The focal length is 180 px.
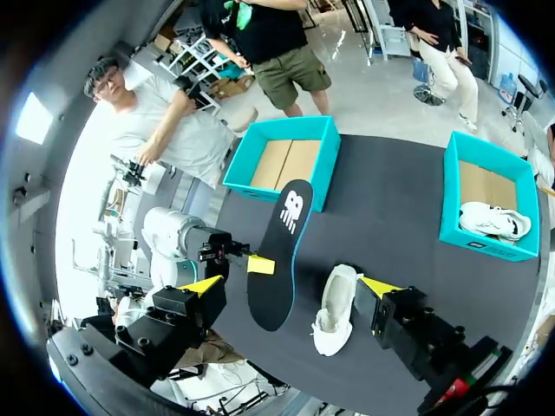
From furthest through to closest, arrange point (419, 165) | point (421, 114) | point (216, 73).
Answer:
point (216, 73) → point (421, 114) → point (419, 165)

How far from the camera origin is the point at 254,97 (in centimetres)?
254.5

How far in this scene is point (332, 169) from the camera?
2.025 ft

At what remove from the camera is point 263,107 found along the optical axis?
231.0 centimetres

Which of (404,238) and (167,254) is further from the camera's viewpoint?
(404,238)

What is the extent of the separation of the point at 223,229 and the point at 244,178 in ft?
0.832

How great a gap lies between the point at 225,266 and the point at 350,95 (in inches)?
84.30

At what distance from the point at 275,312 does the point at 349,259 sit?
321 mm

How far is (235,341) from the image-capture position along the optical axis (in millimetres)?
606

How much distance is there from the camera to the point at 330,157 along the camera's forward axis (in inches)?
22.94

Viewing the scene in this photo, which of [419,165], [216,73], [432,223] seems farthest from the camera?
[216,73]

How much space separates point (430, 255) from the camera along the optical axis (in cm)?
40.1

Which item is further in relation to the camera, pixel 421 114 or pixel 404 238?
pixel 421 114

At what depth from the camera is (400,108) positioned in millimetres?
1371

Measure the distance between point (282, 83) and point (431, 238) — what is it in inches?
48.83

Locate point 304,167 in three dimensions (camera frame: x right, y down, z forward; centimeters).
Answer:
(5.2, -17.5, 68.3)

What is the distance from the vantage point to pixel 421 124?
4.052 ft

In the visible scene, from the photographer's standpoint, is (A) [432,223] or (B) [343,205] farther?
(B) [343,205]

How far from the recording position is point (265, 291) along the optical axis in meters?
0.276

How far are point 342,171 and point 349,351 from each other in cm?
60.1

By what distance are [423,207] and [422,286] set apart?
23.4cm

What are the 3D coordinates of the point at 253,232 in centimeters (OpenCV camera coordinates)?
(-14.9, 7.7, 71.3)

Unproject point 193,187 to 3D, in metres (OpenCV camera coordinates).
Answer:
(-0.645, -0.171, 1.078)
